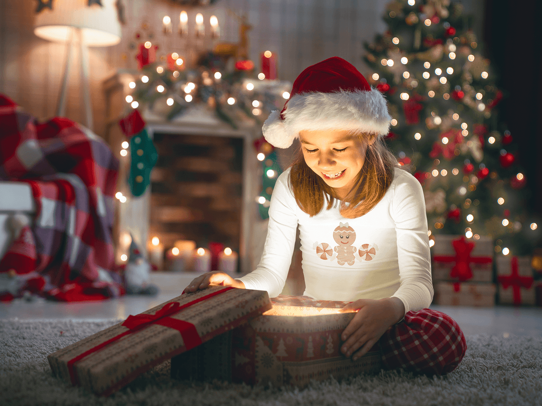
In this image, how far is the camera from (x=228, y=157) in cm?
294

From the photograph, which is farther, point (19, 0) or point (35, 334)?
point (19, 0)

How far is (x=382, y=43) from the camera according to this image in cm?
283

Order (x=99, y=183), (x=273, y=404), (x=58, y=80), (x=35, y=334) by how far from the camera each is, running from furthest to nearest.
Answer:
(x=58, y=80)
(x=99, y=183)
(x=35, y=334)
(x=273, y=404)

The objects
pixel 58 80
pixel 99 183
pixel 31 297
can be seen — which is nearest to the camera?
pixel 31 297

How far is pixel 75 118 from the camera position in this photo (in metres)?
3.02

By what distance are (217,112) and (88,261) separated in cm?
101

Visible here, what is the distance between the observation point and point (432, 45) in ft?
9.07

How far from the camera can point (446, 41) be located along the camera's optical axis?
281 cm

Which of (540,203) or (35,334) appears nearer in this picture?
(35,334)

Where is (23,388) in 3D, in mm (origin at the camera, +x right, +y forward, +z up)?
(-389, 815, -290)

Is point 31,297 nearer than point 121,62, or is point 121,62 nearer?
point 31,297

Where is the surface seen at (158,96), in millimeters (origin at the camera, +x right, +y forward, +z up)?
(-565, 2605, 534)

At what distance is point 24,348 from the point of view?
1.12 metres

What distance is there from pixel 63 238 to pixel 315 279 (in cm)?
149

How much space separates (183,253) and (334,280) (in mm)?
1734

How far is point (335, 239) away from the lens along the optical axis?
1105 millimetres

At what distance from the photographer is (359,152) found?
40.9 inches

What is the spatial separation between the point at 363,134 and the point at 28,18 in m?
2.61

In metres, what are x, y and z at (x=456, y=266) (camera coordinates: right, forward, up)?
(0.80, 2.24, -0.27)

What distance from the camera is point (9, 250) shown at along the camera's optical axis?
205 centimetres

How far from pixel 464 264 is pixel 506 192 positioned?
2.31 feet

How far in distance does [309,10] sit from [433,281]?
2071 mm
